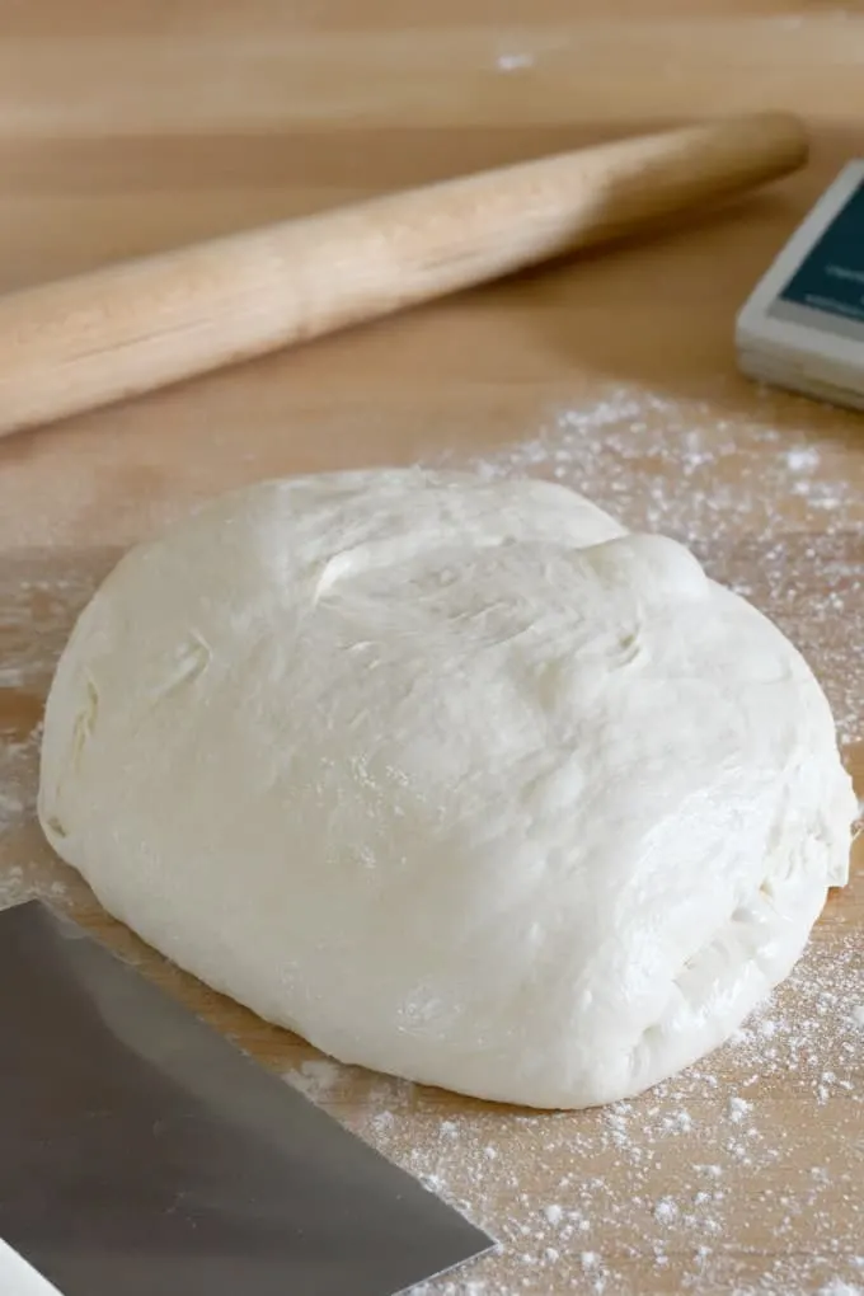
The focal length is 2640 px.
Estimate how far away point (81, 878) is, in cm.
76.4
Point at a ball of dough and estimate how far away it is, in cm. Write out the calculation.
Pixel: (447, 780)
Opposite edges: (59, 670), (843, 878)
Span in pixels = √((843 − 59)² + (878 − 670)²) = 811 px
Physical span ≈ 22.0 cm
Distance = focal length × physical span / span in pixels = 2640 × 22.0 / 811 = 71.6 cm
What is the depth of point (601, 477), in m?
0.942
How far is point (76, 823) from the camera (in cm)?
75.0
